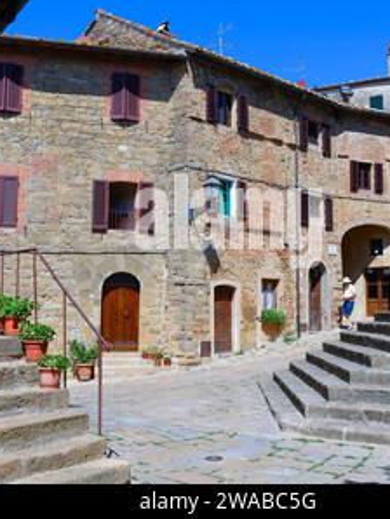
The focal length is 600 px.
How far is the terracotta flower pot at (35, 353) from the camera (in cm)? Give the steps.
Endpoints: (22, 346), (47, 346)
Physical span ≈ 27.9 cm
Span in pixels = 47 − 22 = 25 px
Depth = focal length × physical span / span in pixels = 600 × 27.9 / 25 = 669.6 cm
